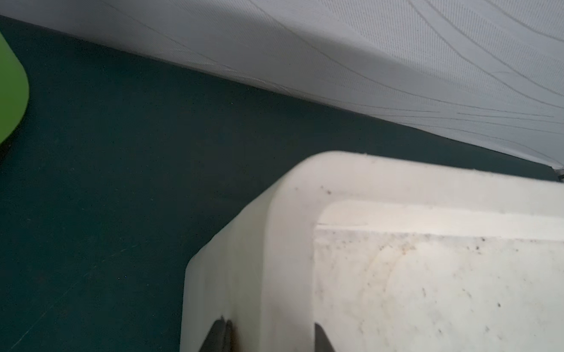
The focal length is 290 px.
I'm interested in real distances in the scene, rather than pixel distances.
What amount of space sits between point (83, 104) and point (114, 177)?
94 millimetres

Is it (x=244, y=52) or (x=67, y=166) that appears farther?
(x=244, y=52)

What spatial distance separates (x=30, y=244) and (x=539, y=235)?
0.396 m

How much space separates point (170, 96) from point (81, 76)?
10.4 cm

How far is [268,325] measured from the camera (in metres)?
0.075

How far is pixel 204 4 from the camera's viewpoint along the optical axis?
322 millimetres

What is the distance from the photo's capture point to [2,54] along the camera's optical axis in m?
0.140

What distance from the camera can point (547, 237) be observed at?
0.152m

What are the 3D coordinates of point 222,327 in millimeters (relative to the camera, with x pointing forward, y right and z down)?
(88, -19, 44)

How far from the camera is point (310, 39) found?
1.181 ft

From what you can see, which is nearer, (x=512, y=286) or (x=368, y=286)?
(x=368, y=286)

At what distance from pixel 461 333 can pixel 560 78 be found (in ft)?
1.448

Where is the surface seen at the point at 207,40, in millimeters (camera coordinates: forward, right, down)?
(366, -97, -164)

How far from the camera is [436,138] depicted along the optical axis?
1.700ft

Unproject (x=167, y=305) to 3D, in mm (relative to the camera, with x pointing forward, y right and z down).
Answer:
(297, -121, 128)

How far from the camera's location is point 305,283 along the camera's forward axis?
81mm

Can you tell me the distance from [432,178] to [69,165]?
13.80 inches

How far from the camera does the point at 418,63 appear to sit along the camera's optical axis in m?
0.387

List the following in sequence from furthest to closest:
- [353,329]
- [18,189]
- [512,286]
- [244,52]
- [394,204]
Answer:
[244,52] > [18,189] > [512,286] > [353,329] > [394,204]

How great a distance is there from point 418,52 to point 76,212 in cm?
43.6

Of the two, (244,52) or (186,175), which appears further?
(244,52)

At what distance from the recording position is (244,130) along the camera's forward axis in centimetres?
39.2

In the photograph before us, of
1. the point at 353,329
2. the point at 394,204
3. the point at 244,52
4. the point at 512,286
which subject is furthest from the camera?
the point at 244,52
